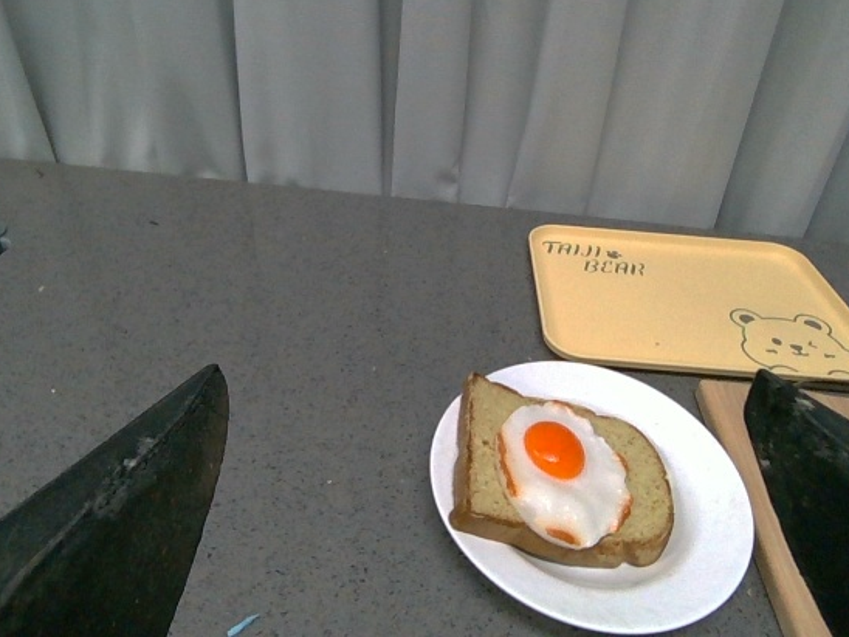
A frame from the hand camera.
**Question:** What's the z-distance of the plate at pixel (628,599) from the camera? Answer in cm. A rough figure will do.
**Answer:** 33 cm

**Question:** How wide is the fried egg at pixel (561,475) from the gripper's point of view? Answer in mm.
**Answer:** 85 mm

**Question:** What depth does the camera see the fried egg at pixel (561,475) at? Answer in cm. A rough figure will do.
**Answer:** 36 cm

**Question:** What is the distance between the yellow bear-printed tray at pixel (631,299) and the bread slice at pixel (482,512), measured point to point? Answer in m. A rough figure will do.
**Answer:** 0.34 m

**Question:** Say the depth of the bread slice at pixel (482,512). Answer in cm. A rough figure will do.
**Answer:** 35 cm

